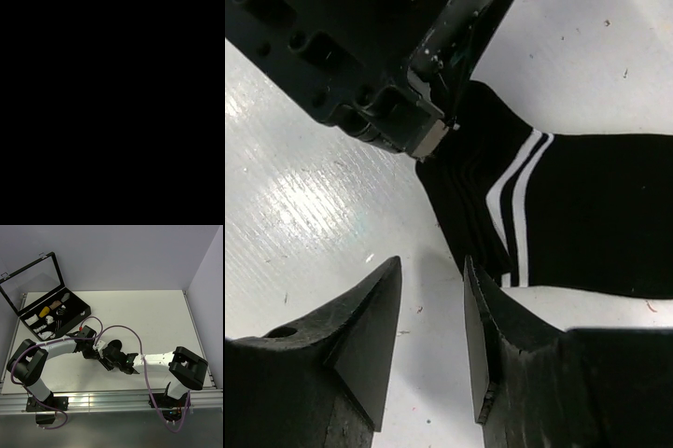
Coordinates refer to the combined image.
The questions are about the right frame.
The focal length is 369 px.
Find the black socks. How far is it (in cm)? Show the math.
Pixel: (614, 214)
Edges: (559, 286), (598, 136)
Apparent size = sqrt((598 - 559)^2 + (286 - 136)^2) = 155 px
Physical size: about 7.7 cm
Distance = focal length * physical size / apparent size = 369 * 7.7 / 155 = 18.3 cm
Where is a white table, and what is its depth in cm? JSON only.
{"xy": [250, 159], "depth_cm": 17.2}
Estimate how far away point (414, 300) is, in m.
0.18
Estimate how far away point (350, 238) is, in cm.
17.7
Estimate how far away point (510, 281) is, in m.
0.18
